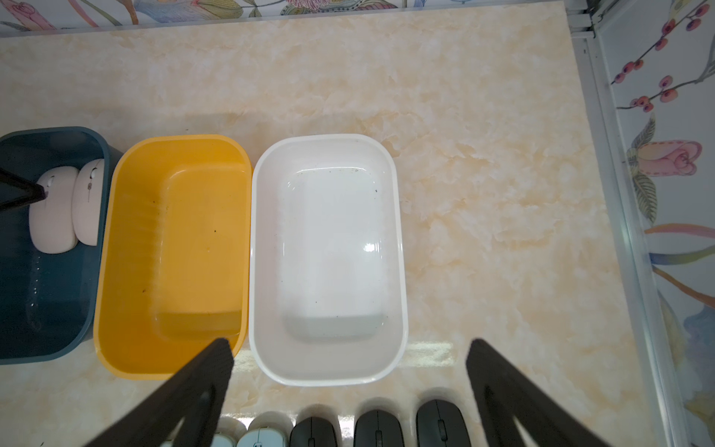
Q1. With respect to the gripper, is the yellow box at (106, 271) located on the left or on the right?
A1. Left.

Q2. How far must you still advance to be level with the yellow box at (106, 271)? A rough figure will do.
A2. Around 6 inches.

